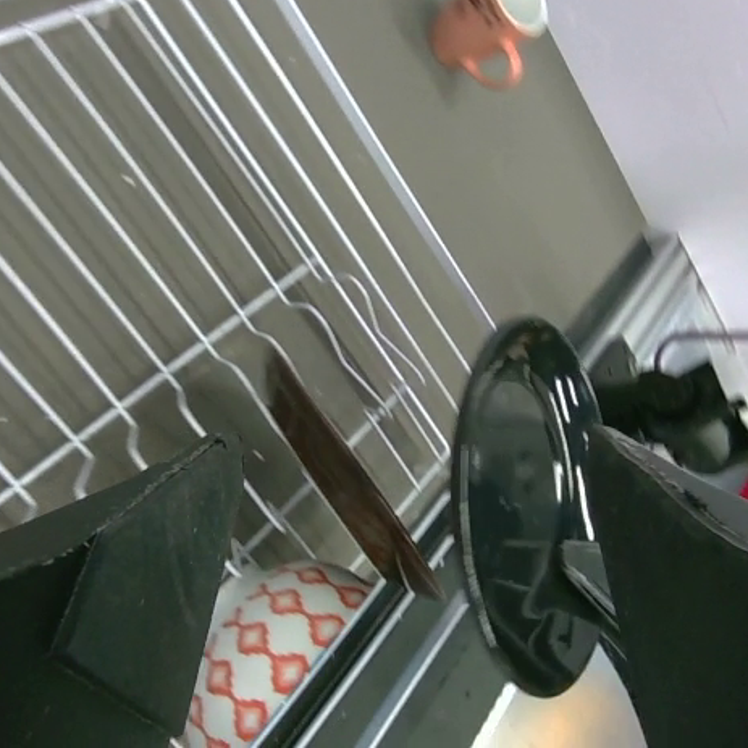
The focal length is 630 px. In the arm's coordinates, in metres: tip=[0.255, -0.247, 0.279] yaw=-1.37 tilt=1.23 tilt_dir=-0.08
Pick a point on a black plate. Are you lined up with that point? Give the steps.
Black plate: pixel (530, 409)
Spot straight below the gripper: (130, 493)
Gap right in the picture ≈ 0.128 m
Gap up in the picture ≈ 0.034 m
Picture right, in the arm's axes = (cos(yaw), sin(yaw)) = (cos(-1.37), sin(-1.37)) = (0.199, -0.980)
Picture up, in the arm's axes = (-sin(yaw), cos(yaw)) = (0.980, 0.199)
Move = gap right × picture right + gap up × picture up = 0.128 × (0.199, -0.980) + 0.034 × (0.980, 0.199) = (0.059, -0.119) m
Target = tip + move = (0.255, -0.247) + (0.059, -0.119) = (0.314, -0.366) m
Distance to move = √(0.059² + (-0.119)²) = 0.133 m
Lined up (within 0.02 m)? 0.133 ≥ 0.02, so no
